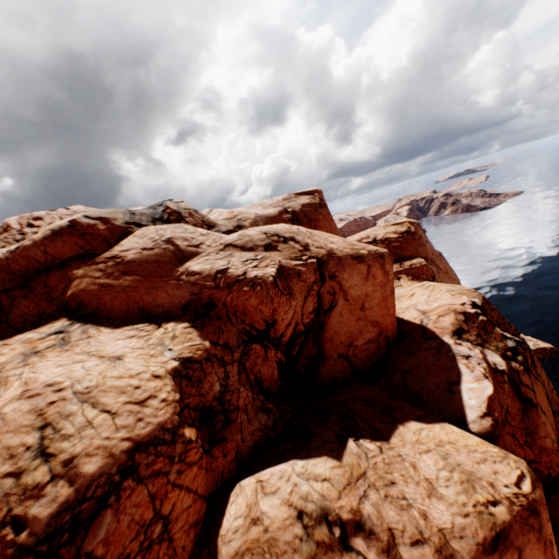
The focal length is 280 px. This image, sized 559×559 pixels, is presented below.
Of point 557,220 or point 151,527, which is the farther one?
point 557,220

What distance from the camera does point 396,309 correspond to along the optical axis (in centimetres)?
2675

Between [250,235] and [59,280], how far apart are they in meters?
11.9

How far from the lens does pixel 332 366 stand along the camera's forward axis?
20453 mm

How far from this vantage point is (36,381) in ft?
32.4

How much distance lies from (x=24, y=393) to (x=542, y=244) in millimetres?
90503

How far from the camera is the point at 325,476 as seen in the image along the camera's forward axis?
10961mm

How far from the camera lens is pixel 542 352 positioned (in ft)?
113

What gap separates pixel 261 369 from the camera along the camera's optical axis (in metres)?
15.7

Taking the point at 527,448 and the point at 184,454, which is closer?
the point at 184,454

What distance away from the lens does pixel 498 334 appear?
20.7 metres

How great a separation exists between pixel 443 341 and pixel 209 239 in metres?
18.8

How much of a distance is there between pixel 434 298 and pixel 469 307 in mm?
2673

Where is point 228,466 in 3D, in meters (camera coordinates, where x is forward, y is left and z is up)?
(12.07, 2.21, -8.09)

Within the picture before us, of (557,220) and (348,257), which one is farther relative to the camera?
(557,220)

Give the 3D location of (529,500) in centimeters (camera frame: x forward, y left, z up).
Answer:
(1141, -1022, -901)

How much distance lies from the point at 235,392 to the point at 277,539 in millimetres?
5894

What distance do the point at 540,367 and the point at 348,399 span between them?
1991 centimetres

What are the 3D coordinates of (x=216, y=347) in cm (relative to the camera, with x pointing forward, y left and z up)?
(1474, 334, -357)

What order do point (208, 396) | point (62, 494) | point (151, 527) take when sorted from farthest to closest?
1. point (208, 396)
2. point (151, 527)
3. point (62, 494)

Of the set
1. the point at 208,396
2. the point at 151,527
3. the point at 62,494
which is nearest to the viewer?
the point at 62,494

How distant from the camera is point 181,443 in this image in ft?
33.1

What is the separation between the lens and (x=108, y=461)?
8148mm
